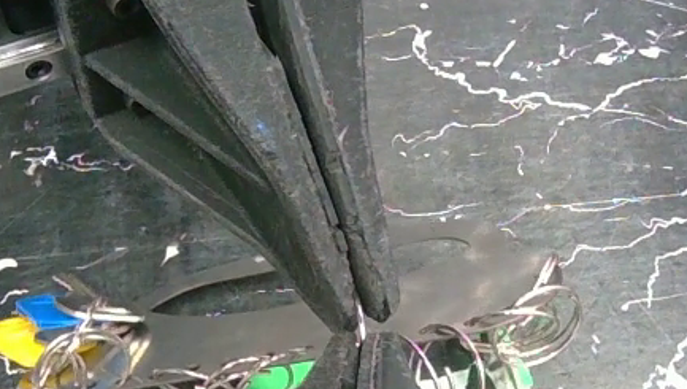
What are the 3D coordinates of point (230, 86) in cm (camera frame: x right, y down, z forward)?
(-1.9, -1.8, 12.2)

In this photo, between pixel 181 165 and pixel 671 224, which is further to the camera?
pixel 671 224

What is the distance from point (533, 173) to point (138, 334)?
15.7 centimetres

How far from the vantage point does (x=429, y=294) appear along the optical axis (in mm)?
238

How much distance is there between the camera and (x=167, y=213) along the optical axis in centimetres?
25.5

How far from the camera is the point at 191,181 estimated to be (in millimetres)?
162

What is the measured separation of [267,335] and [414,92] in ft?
0.384

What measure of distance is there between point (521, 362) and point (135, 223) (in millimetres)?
145

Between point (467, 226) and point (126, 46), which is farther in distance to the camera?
point (467, 226)

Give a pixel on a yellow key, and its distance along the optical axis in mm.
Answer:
(10, 340), 230 mm

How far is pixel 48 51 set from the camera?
160 millimetres

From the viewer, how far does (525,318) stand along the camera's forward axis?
0.235 m

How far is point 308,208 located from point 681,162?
0.201m

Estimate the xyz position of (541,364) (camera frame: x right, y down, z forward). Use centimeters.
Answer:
(6.9, 5.9, 23.1)

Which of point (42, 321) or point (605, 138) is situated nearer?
point (42, 321)

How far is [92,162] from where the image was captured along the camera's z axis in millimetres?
264

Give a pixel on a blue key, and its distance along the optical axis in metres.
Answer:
(46, 308), 0.233 metres

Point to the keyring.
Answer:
[232, 334]

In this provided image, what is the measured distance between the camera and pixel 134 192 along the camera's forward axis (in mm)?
259

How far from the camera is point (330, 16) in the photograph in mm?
128
